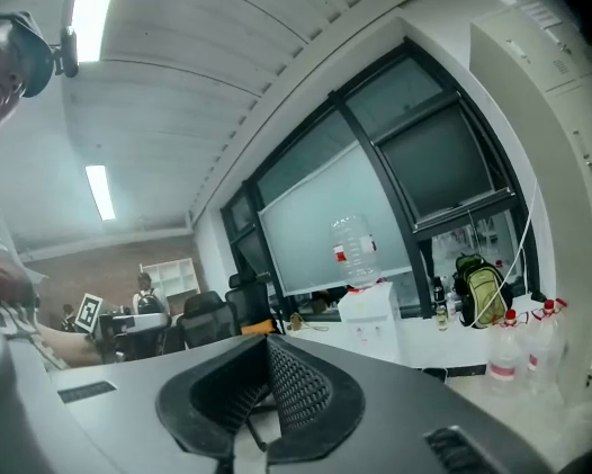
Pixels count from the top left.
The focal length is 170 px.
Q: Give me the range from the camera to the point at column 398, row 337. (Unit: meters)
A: 0.817 meters
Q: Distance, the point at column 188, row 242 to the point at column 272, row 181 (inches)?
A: 95.2 inches
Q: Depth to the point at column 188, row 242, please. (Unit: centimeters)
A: 326.9 centimeters
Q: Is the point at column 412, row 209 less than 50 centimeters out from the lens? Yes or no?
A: no
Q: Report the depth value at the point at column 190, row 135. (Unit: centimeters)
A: 159.0 centimeters
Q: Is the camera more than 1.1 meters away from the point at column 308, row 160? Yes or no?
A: yes
